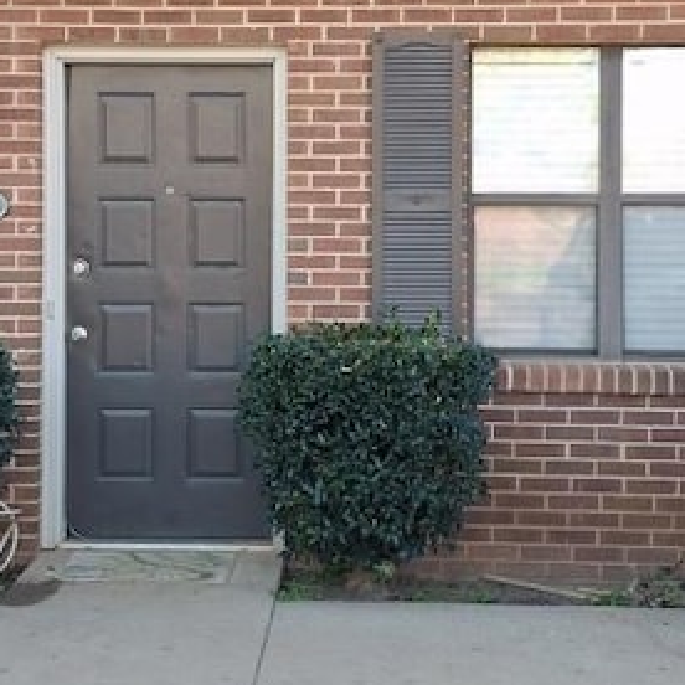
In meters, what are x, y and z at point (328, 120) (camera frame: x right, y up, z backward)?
(-0.06, 0.98, -6.73)

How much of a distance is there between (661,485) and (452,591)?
1022 millimetres

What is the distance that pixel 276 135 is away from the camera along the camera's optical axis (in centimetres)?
686

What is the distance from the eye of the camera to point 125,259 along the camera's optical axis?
6.96 meters

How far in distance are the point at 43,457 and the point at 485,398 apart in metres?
2.03

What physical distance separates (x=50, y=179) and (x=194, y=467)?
1.47m

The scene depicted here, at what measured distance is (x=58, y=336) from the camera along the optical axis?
274 inches

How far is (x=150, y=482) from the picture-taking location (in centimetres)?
708

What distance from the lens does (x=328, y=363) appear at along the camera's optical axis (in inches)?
242

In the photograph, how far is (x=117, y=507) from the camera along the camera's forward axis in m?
7.08

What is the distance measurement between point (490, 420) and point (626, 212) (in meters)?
1.11

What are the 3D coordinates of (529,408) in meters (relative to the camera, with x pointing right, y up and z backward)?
(0.82, -0.28, -6.76)

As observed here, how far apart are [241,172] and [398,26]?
969 millimetres

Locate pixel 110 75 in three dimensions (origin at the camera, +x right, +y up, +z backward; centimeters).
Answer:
(-106, 121, -687)

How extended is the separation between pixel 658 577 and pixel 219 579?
1900 millimetres

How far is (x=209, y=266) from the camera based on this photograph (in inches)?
274

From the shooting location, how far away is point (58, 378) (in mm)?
6987

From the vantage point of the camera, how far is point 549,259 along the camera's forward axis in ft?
22.5
